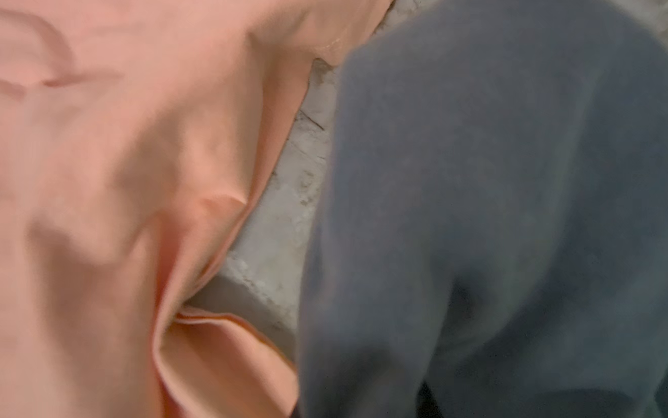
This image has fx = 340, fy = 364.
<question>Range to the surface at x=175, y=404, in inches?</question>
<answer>6.2 inches.</answer>
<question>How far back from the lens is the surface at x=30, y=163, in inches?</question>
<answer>7.1 inches.</answer>
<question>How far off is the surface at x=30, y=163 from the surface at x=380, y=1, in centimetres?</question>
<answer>20.2 centimetres.</answer>
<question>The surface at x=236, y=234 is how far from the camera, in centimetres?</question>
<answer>18.0 centimetres.</answer>
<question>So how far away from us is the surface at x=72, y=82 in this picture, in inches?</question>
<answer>7.4 inches.</answer>
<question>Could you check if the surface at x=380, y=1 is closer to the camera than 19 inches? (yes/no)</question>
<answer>Yes.</answer>
